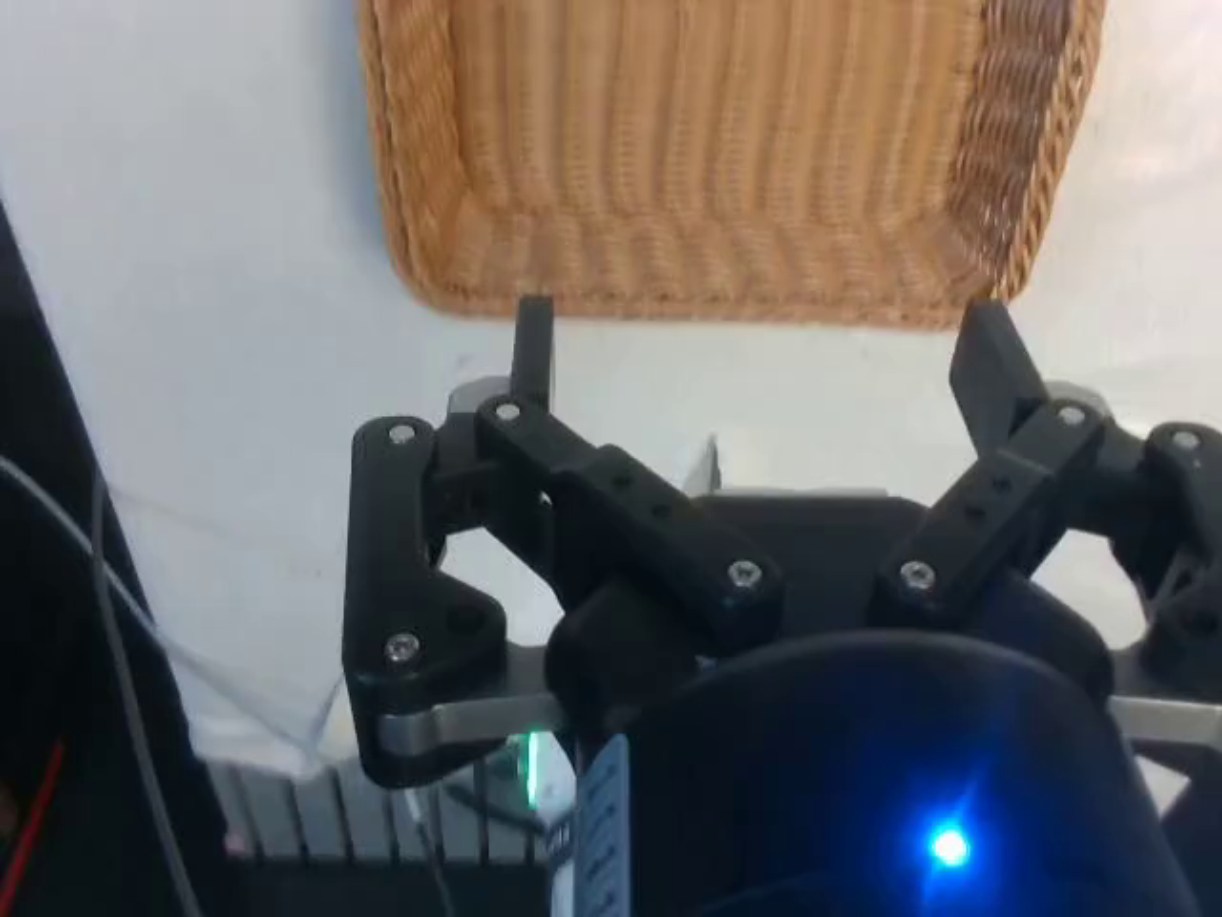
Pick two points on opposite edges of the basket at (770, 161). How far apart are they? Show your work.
True size: about 29.6 cm
Edges: (377, 163), (1064, 163)
Apparent size = 1064 - 377 = 687 px
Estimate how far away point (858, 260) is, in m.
0.577
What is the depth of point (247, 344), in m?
0.653
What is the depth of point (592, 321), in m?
0.635
